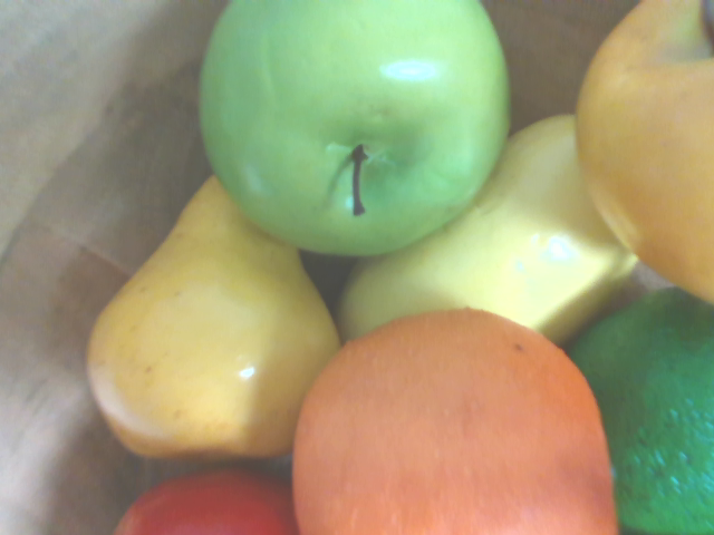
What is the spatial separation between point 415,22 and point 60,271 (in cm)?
12.9

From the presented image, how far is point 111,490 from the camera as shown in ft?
0.682

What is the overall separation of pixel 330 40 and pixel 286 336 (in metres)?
0.066

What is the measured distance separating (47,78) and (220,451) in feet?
0.375

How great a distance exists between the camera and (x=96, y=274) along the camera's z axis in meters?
0.201

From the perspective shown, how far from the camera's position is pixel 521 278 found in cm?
15.4

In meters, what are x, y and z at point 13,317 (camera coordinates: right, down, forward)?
(-0.100, 0.016, 0.199)

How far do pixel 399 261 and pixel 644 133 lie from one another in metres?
0.062

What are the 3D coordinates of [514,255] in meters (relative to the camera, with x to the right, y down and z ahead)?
(0.035, -0.001, 0.153)

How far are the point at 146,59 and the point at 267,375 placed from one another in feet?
0.333

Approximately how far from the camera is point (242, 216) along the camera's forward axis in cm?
16.8

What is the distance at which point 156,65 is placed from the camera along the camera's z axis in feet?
0.642

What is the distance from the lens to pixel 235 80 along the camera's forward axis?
13.8 cm

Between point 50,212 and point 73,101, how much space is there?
0.032 m

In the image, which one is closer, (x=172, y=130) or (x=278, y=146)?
(x=278, y=146)

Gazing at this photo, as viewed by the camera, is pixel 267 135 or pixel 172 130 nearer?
pixel 267 135

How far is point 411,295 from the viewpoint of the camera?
15.8cm

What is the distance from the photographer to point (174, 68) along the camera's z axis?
19.7 centimetres

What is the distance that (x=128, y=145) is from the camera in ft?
0.653

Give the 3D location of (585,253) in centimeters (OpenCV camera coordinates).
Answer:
(5.2, -0.2, 15.5)

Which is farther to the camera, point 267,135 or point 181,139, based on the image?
point 181,139
